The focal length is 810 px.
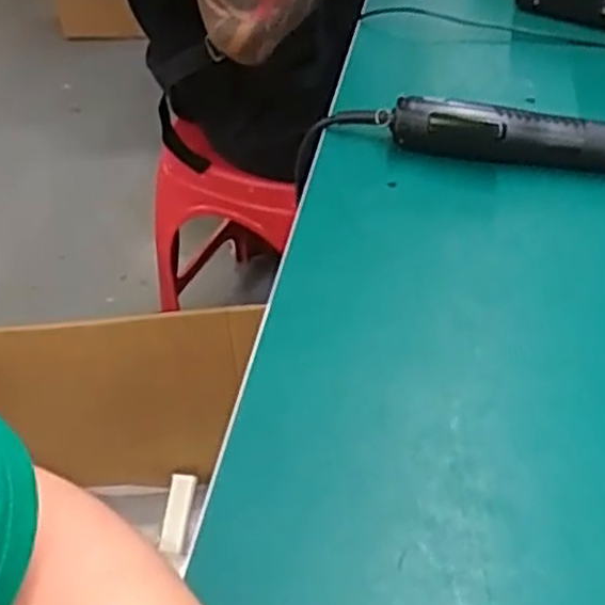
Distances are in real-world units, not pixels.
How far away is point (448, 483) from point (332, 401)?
0.237 feet

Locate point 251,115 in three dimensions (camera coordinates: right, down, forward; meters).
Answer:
(-0.064, -0.231, 0.998)

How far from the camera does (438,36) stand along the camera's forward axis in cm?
70.6

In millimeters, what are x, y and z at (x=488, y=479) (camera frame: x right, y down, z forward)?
(90, 86, 397)

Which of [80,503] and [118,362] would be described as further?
[118,362]

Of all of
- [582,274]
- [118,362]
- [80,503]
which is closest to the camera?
[80,503]

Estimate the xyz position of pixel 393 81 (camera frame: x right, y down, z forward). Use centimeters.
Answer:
(7.5, -18.3, 65.9)

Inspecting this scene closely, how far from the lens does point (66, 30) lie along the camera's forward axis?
7.280ft

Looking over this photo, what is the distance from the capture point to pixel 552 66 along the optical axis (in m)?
0.684

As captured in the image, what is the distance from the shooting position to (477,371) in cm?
44.0

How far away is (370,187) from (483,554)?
0.839 ft

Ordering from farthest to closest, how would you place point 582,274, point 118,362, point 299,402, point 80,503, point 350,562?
point 118,362 → point 582,274 → point 299,402 → point 350,562 → point 80,503

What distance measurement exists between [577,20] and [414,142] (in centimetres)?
26.7

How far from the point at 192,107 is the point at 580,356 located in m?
0.705

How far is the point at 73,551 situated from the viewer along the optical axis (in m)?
0.314

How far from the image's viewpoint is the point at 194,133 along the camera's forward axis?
1056 millimetres

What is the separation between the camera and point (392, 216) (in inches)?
20.45

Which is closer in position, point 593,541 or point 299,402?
point 593,541

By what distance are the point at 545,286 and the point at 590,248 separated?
52 mm

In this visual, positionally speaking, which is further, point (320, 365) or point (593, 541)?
point (320, 365)

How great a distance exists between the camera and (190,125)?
3.487ft

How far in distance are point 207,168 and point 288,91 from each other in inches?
6.34

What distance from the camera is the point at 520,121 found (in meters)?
0.553
